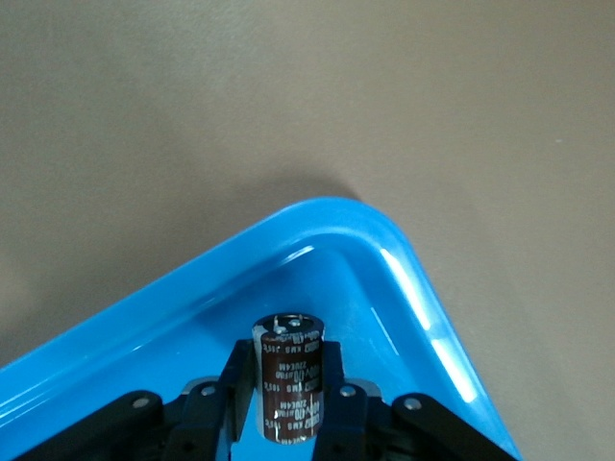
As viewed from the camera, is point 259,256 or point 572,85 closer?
point 259,256

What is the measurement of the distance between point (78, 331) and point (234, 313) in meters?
0.061

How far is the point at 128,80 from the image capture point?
0.157 metres

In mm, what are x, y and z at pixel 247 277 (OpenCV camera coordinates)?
(-26, 17, 152)

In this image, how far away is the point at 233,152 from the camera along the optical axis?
0.537 ft

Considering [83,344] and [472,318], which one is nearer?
[83,344]

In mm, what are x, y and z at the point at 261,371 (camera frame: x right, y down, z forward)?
(-19, 54, 146)

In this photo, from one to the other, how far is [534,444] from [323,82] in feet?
0.694

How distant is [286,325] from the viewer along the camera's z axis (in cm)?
15.5

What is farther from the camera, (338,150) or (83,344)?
(338,150)

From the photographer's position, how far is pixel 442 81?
0.539 ft

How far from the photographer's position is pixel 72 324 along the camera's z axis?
170mm

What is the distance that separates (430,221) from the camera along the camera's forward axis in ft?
0.569

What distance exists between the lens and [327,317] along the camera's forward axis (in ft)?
0.569

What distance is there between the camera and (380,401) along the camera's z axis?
0.121 m

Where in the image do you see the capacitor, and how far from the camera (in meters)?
(288,390), 0.144 meters

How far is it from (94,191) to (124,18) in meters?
0.074

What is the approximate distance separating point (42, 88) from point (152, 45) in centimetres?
5.0
